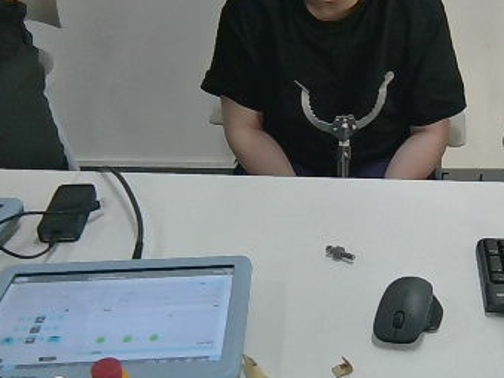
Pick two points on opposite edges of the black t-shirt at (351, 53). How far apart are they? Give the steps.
Actual size: about 52.0 cm
Endpoints: (204, 90), (448, 29)
Size in pixels = sqrt((448 - 204)^2 + (90 - 29)^2) = 252 px
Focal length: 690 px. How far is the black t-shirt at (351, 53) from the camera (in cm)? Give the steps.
Distance from the camera = focal length * actual size / size in pixels = 690 * 52.0 / 252 = 142.4 cm
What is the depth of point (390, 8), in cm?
132.6
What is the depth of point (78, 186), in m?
1.005
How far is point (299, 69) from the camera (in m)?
1.368
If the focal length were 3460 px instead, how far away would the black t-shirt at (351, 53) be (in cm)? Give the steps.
Distance from the camera = focal length * actual size / size in pixels = 3460 * 52.0 / 252 = 714.0 cm
